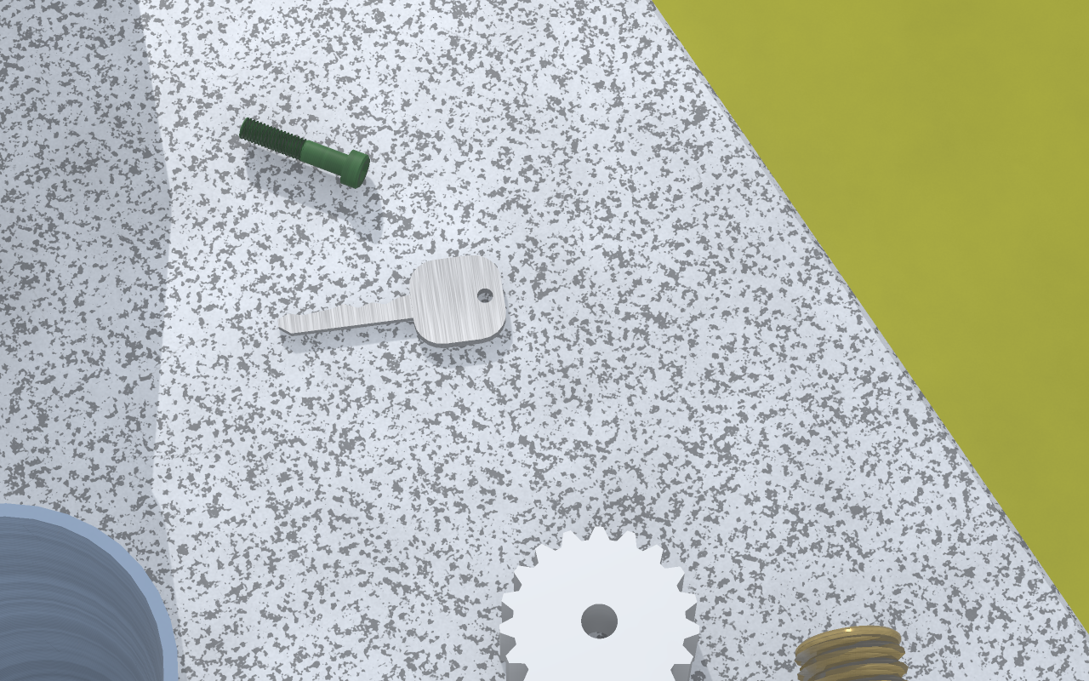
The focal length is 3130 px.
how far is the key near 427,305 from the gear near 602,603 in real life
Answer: I'd say 0.097 metres.
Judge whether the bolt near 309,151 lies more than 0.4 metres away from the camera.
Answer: yes
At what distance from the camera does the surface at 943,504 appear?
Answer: Depth: 0.771 metres.
